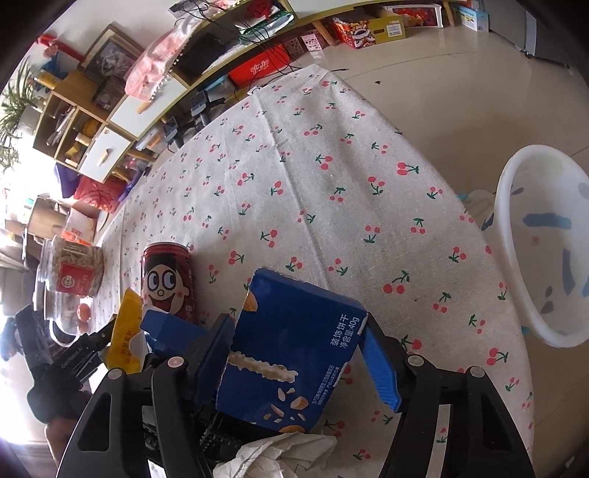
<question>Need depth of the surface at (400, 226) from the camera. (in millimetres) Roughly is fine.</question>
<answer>141</answer>
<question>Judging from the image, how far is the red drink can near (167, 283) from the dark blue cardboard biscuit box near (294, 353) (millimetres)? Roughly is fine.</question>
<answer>131</answer>
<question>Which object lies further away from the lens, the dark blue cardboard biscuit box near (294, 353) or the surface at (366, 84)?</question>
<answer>surface at (366, 84)</answer>
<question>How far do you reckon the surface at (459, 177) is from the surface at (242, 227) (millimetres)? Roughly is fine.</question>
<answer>504</answer>
